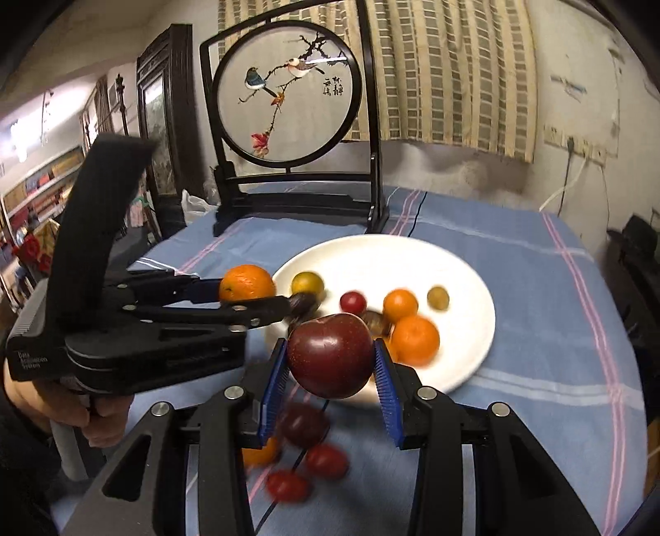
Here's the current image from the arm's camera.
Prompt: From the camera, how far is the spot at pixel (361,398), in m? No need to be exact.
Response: Close to 0.17 m.

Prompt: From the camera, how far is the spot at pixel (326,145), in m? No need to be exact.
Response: Close to 0.39 m.

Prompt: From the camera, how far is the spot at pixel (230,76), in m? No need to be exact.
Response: Close to 0.34 m.

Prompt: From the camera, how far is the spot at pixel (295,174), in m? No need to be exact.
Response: Close to 0.44 m.

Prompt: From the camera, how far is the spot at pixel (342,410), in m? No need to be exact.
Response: Close to 0.20 m.

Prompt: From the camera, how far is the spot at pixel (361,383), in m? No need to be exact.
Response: Close to 0.10 m.

